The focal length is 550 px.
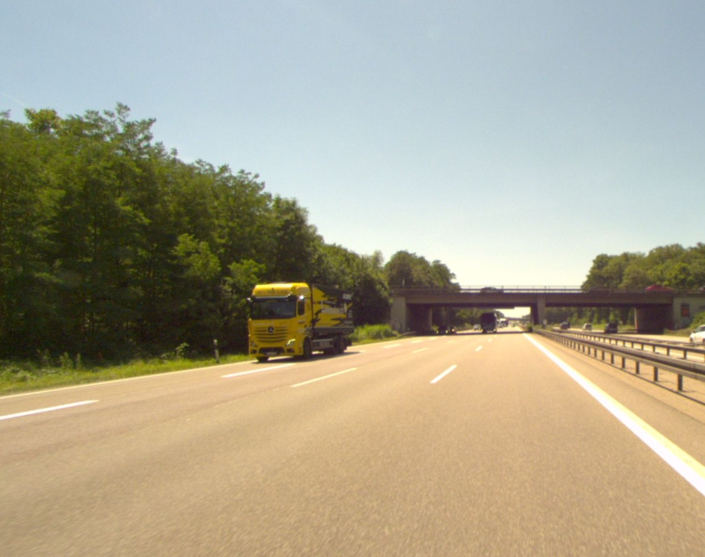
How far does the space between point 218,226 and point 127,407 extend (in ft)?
97.1

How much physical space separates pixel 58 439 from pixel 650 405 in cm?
1012

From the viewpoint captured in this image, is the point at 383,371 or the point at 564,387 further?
the point at 383,371

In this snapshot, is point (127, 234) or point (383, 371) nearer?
point (383, 371)

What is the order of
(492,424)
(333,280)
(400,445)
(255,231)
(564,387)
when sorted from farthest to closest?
(333,280), (255,231), (564,387), (492,424), (400,445)

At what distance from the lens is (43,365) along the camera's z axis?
2721 centimetres

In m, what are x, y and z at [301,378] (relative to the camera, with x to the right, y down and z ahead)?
(-1.46, 3.35, 19.22)

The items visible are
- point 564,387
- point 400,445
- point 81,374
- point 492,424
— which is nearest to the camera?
point 400,445

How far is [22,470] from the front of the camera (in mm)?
8124

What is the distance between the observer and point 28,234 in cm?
2944

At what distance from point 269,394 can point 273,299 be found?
14.5 metres

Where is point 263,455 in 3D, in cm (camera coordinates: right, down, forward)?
(-108, 237, 775)

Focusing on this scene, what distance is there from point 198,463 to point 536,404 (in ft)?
19.6

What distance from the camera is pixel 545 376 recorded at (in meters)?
15.1

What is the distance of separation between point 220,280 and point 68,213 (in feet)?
28.1

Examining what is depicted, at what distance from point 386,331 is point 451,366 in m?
50.2

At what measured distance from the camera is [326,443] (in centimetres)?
822

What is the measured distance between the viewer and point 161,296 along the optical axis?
42500mm

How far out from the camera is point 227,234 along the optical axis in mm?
42318

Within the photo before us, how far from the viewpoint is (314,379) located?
1840 cm

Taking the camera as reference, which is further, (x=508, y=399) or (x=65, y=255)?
(x=65, y=255)

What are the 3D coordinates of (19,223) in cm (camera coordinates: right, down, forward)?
(-1539, -244, 3313)

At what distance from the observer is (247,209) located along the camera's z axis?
45548 mm
